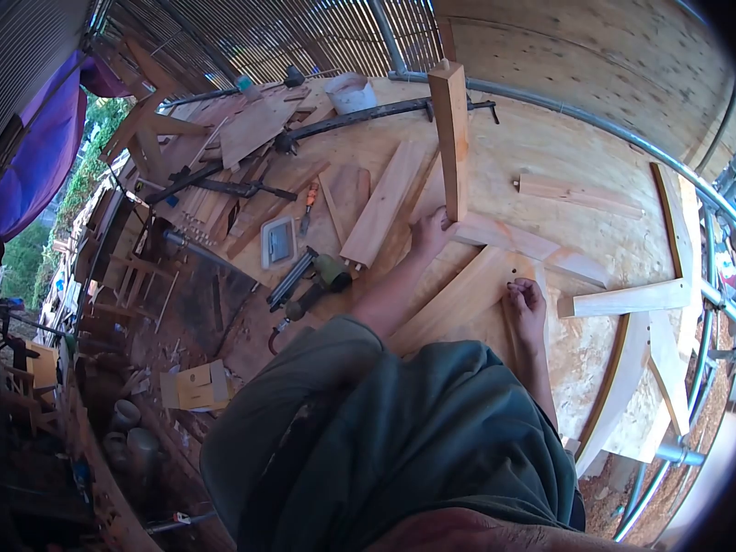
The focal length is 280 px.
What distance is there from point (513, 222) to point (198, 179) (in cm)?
109.7

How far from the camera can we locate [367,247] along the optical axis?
0.687 meters

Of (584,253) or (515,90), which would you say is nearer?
(584,253)

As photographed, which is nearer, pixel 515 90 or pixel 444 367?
pixel 444 367

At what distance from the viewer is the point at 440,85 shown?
29.6cm

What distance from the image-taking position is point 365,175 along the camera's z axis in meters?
0.795

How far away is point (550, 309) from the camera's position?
55.8 centimetres

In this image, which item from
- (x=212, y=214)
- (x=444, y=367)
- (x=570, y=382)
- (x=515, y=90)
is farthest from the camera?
(x=212, y=214)

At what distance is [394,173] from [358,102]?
312 mm

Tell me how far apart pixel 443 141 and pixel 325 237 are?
1.553ft

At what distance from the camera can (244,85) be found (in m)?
1.029

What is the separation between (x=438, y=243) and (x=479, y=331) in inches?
8.70

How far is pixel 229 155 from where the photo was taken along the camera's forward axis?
0.829 m

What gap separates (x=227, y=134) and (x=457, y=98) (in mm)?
954

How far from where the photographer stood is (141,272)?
1.885 meters

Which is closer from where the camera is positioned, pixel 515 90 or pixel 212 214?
pixel 515 90

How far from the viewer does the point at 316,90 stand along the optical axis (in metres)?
1.057

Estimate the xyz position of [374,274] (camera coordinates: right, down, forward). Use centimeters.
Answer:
(1.7, -0.3, 70.9)

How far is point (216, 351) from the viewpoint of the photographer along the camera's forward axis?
168.6 centimetres

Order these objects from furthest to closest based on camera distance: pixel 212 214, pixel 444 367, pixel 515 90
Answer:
pixel 212 214 > pixel 515 90 > pixel 444 367

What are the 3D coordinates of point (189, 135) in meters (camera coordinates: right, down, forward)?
(-1.056, -0.843, 1.296)

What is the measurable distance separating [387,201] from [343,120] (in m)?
0.354

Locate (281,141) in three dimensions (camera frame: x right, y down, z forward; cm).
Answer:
(-28.5, -45.6, 84.7)
